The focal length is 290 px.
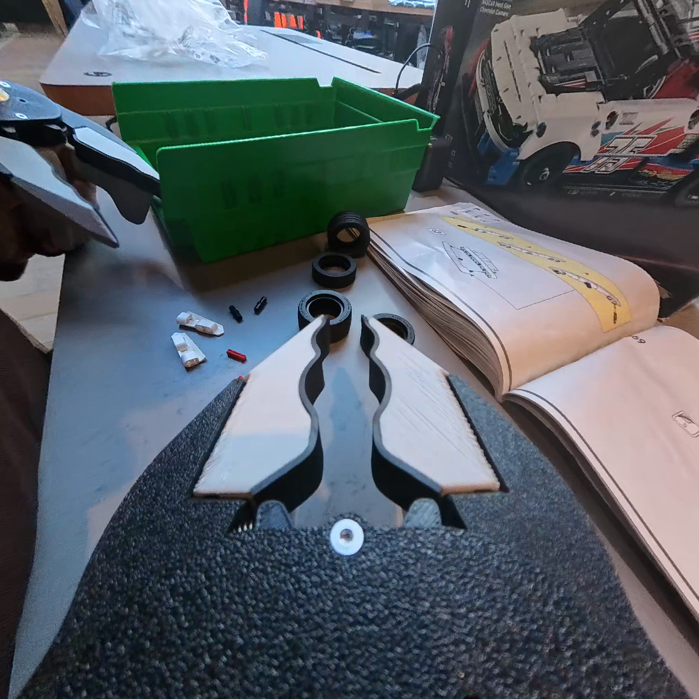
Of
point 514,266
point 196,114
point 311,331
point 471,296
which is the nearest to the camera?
point 311,331

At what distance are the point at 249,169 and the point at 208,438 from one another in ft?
0.814

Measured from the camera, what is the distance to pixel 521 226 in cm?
38.4

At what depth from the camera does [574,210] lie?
1.064 feet

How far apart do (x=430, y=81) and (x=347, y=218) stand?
33.5 cm

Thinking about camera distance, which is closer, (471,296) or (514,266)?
(471,296)

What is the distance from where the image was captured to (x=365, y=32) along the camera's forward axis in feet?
8.837

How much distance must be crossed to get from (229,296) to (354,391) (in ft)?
0.481

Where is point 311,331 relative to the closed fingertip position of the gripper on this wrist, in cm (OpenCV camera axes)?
(-1.5, 0.7, -3.1)

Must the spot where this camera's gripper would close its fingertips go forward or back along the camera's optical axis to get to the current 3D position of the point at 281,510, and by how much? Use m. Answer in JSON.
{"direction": "back", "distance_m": 0.094}

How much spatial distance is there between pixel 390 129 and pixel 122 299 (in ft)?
0.971

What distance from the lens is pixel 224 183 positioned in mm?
243

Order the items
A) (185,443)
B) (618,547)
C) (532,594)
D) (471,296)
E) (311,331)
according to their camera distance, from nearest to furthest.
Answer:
(532,594), (185,443), (311,331), (618,547), (471,296)

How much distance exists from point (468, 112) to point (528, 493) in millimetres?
512

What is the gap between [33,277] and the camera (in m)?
1.256

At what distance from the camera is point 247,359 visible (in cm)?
22.3

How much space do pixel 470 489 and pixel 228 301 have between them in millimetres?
250

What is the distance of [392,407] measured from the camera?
0.084m

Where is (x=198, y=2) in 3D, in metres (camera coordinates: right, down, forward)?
(-0.274, -0.628, 0.530)

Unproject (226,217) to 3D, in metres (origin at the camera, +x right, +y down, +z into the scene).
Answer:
(-0.111, -0.120, 0.267)

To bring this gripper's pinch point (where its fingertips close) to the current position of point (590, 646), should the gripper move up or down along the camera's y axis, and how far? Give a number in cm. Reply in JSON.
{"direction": "down", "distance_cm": 5.5}

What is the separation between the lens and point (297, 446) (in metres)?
0.072

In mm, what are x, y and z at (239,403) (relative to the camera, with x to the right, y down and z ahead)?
(-32, 16, 85)

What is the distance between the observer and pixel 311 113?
424 millimetres

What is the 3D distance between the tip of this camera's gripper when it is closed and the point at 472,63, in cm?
44.9

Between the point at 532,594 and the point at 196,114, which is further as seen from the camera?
the point at 196,114

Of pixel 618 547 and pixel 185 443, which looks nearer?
pixel 185 443
